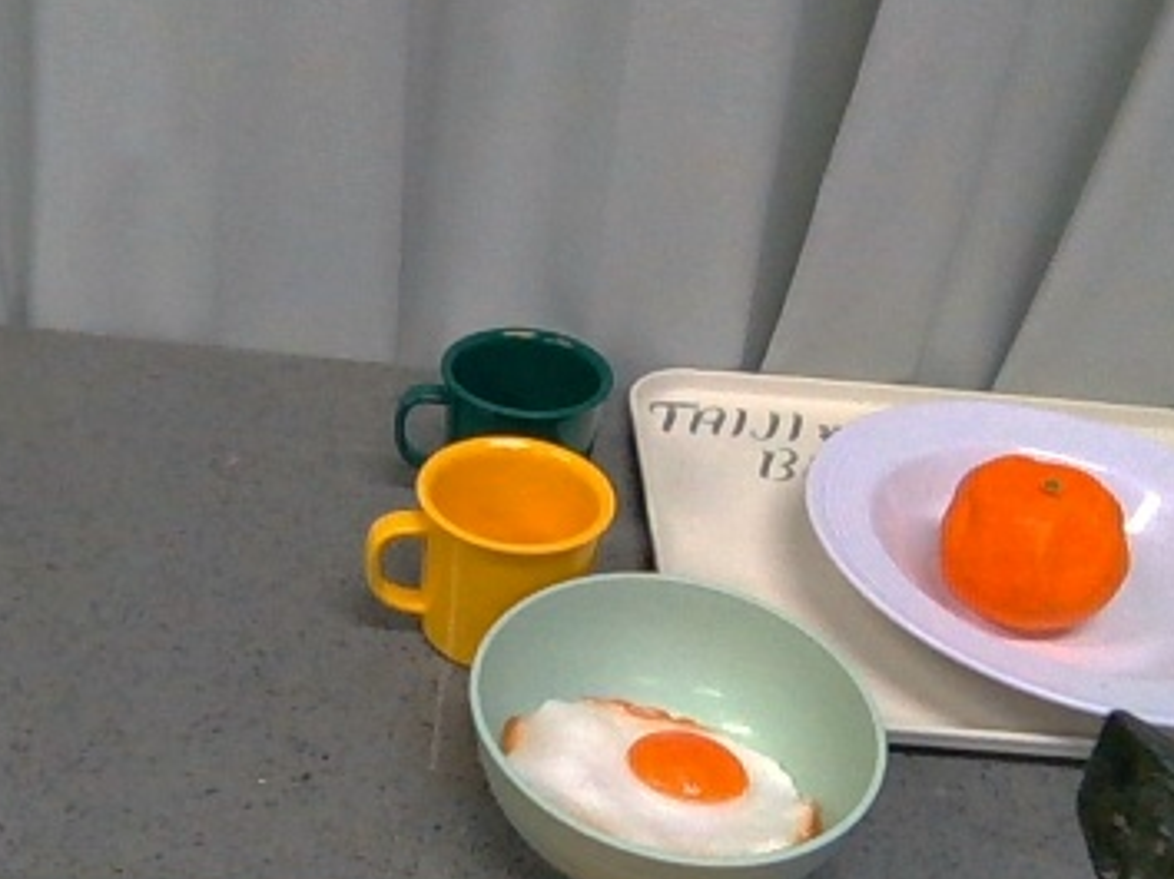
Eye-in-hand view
| distance the green mug near (512,383) to the yellow mug near (512,515) | 10.3 cm |
| the yellow mug near (512,515) width estimate | 8.8 cm |
| the green mug near (512,383) depth (from camera) | 61.2 cm |
